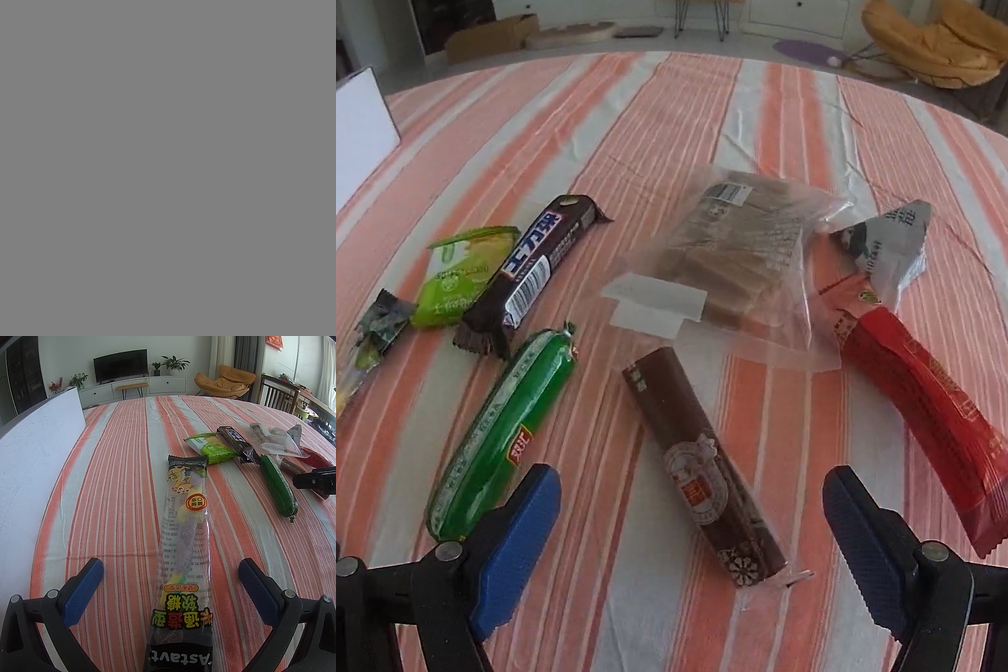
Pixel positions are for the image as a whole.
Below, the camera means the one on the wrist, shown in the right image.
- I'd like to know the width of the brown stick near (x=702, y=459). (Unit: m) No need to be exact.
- 0.02 metres.
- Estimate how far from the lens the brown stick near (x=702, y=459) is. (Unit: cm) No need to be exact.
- 13 centimetres.
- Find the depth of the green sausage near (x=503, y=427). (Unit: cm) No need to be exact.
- 13 centimetres.
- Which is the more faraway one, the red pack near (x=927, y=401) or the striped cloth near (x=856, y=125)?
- The striped cloth.
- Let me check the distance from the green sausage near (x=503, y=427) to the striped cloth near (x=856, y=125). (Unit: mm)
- 338 millimetres.
